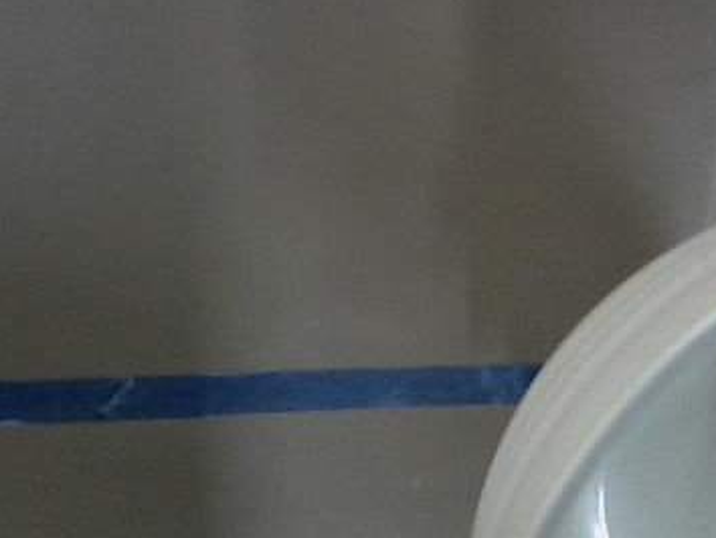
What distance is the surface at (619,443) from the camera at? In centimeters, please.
19.5
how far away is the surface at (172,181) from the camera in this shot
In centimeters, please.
19.4
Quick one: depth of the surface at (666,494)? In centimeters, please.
20.1
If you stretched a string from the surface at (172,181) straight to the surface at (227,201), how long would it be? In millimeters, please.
12
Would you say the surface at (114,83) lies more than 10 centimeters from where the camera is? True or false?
True
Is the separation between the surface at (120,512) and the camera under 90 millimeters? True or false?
False
